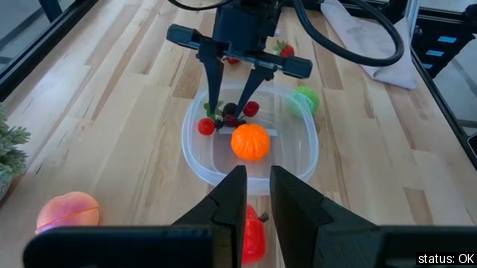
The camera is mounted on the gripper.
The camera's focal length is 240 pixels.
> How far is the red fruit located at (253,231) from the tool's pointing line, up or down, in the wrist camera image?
Down 12.2 cm
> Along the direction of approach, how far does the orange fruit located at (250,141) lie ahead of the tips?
19.5 cm
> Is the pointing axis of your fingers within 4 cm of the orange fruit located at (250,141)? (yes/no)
No
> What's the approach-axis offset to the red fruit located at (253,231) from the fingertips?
10.5 cm
